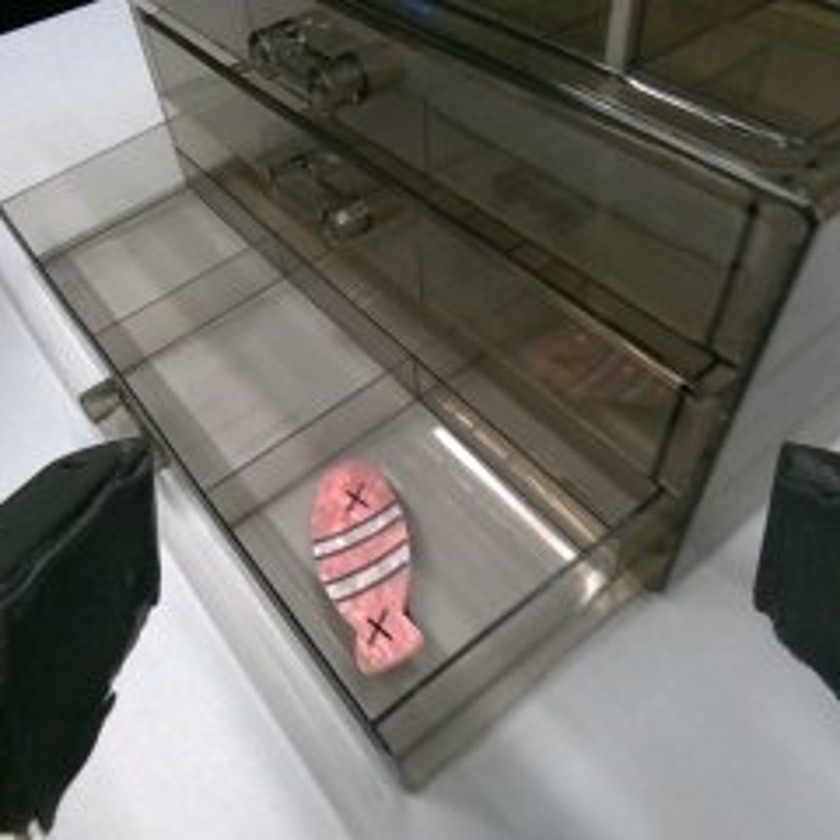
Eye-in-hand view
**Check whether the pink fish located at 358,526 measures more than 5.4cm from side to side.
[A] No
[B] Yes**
A

